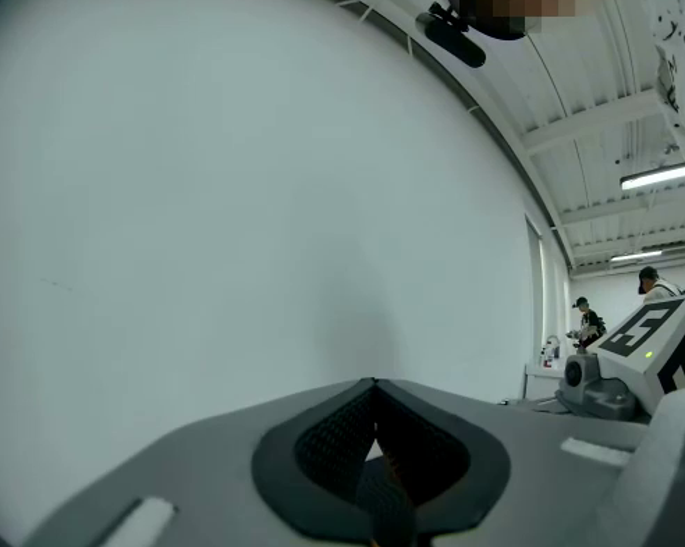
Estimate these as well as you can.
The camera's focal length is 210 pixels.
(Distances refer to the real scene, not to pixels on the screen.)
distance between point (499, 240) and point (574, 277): 496 cm
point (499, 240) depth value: 104 cm
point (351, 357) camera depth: 50 cm
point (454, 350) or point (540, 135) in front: point (454, 350)
